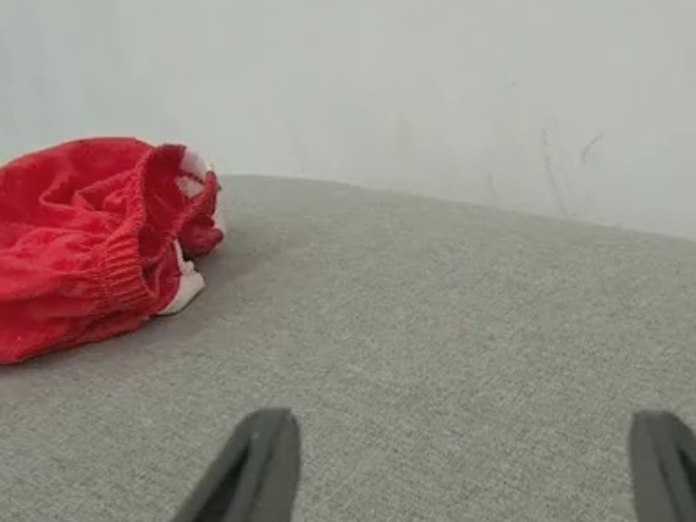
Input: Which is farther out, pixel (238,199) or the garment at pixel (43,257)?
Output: Pixel (238,199)
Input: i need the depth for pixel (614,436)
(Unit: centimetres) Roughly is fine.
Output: About 28 centimetres
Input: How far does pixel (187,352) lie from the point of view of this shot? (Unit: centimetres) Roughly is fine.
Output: About 40 centimetres
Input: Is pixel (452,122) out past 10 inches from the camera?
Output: Yes
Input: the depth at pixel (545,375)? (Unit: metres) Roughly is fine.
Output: About 0.32 metres
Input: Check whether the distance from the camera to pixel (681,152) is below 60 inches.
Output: Yes
